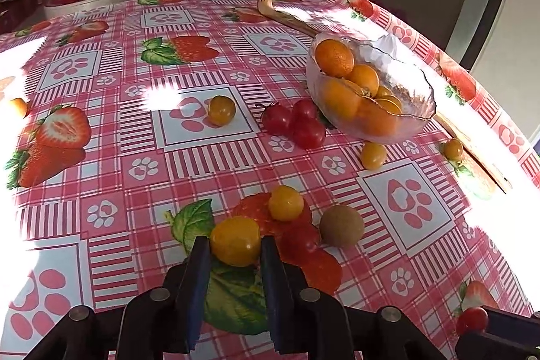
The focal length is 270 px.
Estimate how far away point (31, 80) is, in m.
0.226
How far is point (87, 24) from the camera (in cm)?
32.3
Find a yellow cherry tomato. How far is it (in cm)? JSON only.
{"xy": [235, 241], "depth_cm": 11.7}
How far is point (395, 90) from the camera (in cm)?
23.4
